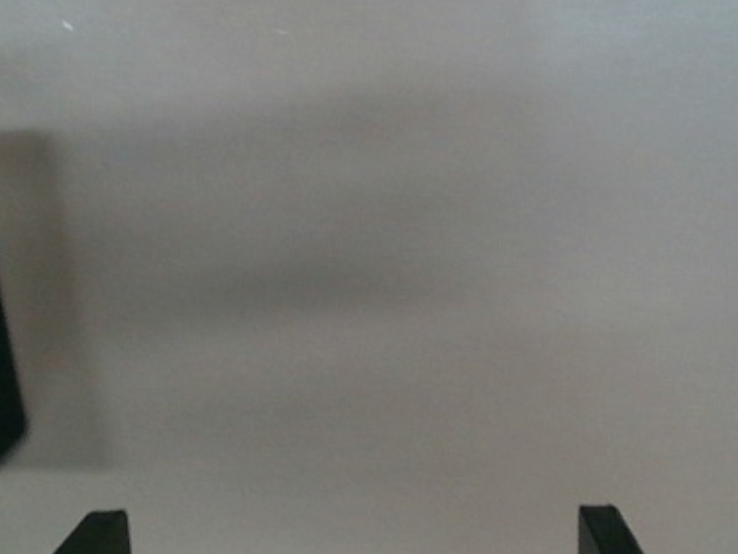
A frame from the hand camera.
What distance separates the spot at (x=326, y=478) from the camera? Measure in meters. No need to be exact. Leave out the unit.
0.55

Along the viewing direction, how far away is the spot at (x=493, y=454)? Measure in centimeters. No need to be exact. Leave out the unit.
52

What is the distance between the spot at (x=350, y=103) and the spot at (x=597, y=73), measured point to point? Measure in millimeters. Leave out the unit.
149

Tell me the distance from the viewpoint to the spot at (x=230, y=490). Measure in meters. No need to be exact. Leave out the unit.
0.57

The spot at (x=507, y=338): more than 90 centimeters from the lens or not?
no

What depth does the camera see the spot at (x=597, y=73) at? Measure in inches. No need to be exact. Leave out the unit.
17

